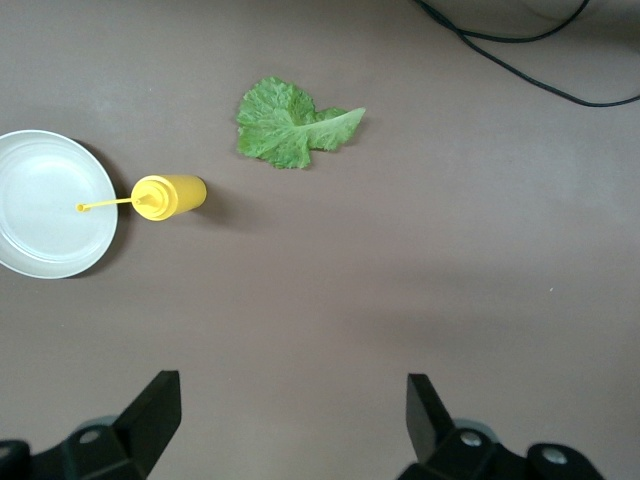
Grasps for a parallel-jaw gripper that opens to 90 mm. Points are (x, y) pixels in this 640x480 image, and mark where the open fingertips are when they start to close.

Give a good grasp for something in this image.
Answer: [[146, 229], [148, 161]]

